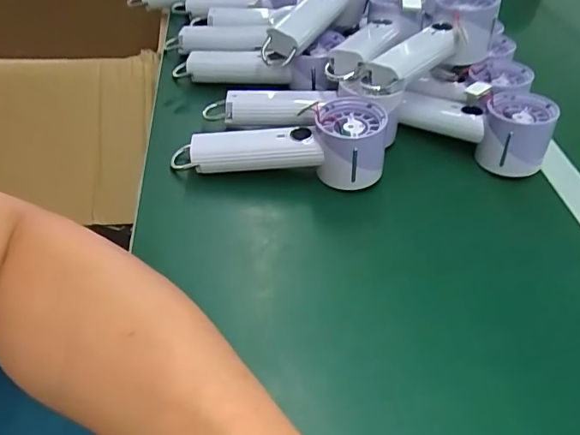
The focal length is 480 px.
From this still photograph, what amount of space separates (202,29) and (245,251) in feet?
1.060

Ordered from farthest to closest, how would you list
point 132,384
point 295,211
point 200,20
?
point 200,20, point 295,211, point 132,384

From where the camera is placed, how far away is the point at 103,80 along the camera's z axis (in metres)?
0.570

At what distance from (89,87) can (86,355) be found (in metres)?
0.399

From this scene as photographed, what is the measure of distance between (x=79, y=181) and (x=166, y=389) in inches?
17.58

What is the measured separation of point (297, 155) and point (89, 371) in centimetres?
25.3

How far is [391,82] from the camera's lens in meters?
0.436

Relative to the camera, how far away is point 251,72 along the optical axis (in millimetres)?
525

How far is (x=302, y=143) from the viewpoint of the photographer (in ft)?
1.390

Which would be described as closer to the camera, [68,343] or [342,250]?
[68,343]

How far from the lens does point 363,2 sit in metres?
0.552

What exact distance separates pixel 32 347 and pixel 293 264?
19.0 cm

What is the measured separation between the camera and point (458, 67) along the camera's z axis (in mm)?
505

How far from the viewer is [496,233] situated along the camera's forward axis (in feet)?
1.443

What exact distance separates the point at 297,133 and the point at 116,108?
246 millimetres

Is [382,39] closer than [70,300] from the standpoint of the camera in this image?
No

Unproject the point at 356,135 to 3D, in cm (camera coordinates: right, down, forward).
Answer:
(5.7, -7.0, 41.5)

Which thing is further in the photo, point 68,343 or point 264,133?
point 264,133

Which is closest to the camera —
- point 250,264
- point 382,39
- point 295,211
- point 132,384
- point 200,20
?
point 132,384

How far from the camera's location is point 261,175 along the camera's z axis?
0.447 metres

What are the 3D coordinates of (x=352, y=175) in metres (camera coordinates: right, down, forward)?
(0.055, -0.038, 0.428)

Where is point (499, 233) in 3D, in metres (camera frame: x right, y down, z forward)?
(0.189, 0.014, 0.441)

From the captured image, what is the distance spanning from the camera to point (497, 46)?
54.6cm
